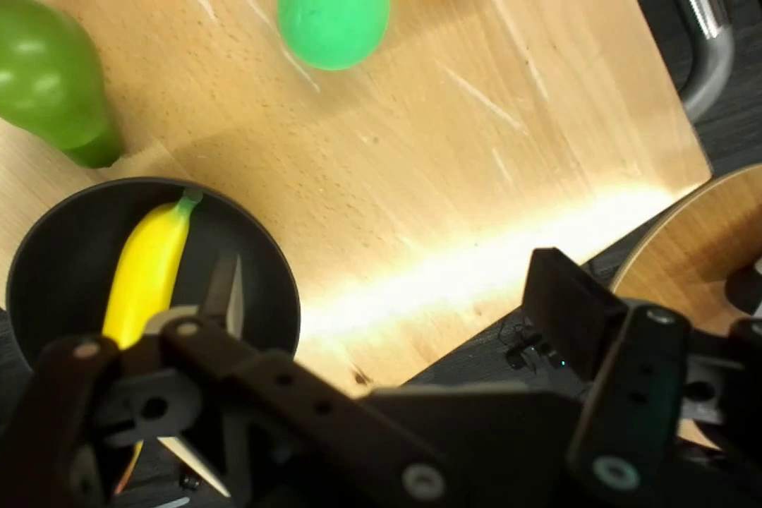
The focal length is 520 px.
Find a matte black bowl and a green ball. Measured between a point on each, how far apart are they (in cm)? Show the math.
Matte black bowl: at (67, 255), depth ≈ 34.4 cm
Green ball: at (334, 29), depth ≈ 27.5 cm
Gap in the image plane ≈ 21.1 cm
Depth gap = 34.4 - 27.5 = 6.9 cm
Distance = √(gap in the image plane² + depth gap²) = √(21.1² + 6.9²) = 22.2 cm
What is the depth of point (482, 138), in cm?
34.3
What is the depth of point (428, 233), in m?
0.365
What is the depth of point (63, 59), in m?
0.261
